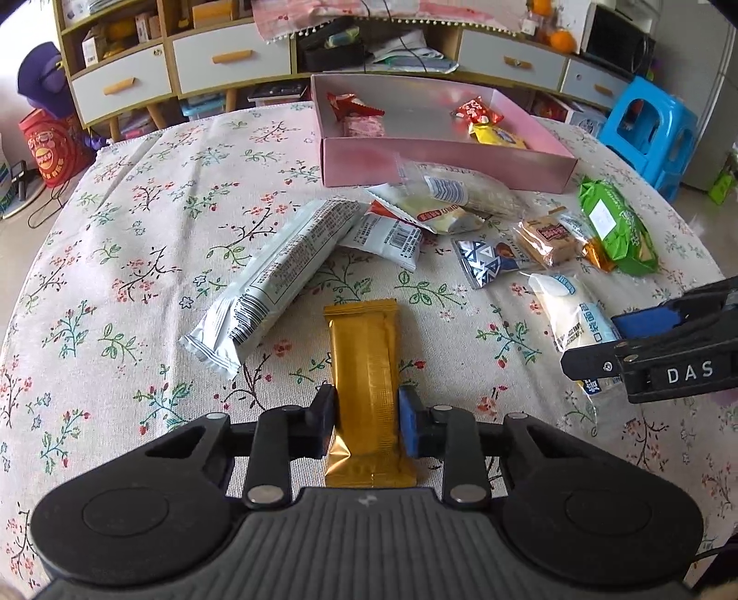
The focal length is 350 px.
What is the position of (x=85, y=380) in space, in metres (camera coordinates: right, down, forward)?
(-0.175, 0.041, 0.158)

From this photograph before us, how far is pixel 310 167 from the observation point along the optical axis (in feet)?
0.94

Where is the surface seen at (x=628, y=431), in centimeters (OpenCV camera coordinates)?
(16.2, 7.2, 15.6)

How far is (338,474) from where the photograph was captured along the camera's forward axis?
5.24 inches

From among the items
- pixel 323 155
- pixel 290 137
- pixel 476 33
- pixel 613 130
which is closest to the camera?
pixel 323 155

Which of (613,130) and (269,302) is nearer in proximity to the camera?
(269,302)

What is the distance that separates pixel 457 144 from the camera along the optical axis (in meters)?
0.25

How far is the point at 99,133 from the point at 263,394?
4.416 feet

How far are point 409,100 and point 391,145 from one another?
0.660 feet

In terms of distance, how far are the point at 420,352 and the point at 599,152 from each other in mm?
483

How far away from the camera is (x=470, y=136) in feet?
1.16

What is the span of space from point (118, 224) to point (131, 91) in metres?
0.96

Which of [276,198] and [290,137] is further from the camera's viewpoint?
[290,137]

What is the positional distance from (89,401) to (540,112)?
1.77 m

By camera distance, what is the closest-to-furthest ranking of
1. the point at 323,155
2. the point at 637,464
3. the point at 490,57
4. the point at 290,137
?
the point at 637,464, the point at 323,155, the point at 290,137, the point at 490,57

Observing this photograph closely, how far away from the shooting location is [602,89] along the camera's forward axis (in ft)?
3.17

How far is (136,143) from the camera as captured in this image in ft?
1.09

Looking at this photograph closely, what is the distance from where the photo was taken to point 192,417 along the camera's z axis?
0.508ft

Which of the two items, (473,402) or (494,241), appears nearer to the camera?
(473,402)

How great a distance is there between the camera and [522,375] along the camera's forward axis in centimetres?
17.6

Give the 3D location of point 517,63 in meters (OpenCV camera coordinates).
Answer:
(0.546, -0.899, 0.897)

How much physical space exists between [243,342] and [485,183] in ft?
0.70

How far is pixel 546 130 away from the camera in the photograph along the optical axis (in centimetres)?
30.4
